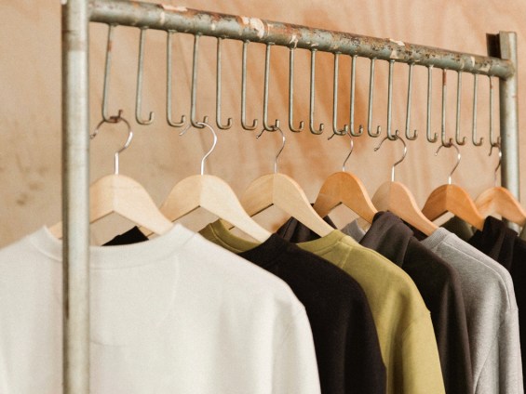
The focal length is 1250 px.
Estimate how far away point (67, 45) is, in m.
1.543
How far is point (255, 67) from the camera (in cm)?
249.9
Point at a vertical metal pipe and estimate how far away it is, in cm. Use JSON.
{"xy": [508, 117], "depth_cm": 212.3}
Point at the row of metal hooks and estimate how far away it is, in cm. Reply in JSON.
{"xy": [291, 97], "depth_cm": 177.2}
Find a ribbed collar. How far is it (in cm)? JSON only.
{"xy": [117, 252], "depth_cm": 164.8}
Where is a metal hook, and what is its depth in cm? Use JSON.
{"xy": [107, 80], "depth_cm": 159.5}
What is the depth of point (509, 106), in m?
2.118
